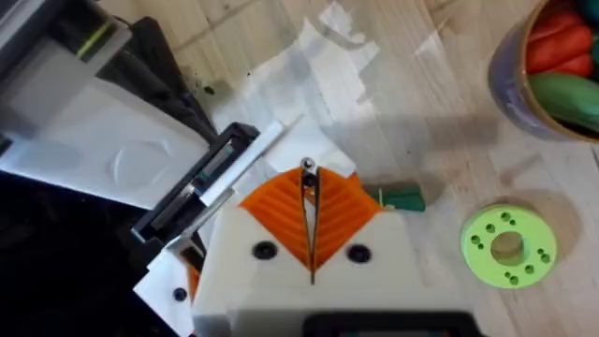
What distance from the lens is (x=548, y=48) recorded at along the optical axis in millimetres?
297

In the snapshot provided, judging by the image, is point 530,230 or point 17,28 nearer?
point 17,28

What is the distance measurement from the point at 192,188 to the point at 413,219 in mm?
266

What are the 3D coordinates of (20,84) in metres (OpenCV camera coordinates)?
(-0.109, -0.030, 0.132)

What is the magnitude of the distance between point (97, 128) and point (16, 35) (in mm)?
51

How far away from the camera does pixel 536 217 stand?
0.35 m

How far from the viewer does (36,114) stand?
0.14 metres

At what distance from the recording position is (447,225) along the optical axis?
389 millimetres

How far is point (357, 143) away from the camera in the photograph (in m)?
0.40

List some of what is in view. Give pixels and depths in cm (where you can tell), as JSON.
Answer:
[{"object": "small screw", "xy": [307, 165]}, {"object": "bucket", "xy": [548, 69], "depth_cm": 30.4}]

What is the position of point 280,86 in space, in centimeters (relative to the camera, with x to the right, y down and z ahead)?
(-2.8, -9.2, 41.0)

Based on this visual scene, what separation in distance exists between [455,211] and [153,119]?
332 mm

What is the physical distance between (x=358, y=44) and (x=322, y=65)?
0.05 metres

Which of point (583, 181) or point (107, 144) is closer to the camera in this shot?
point (107, 144)

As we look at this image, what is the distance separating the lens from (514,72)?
287 millimetres

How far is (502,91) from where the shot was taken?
0.33 metres

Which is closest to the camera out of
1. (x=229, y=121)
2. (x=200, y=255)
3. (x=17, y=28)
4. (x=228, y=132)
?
(x=17, y=28)

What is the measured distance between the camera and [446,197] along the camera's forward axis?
1.267ft
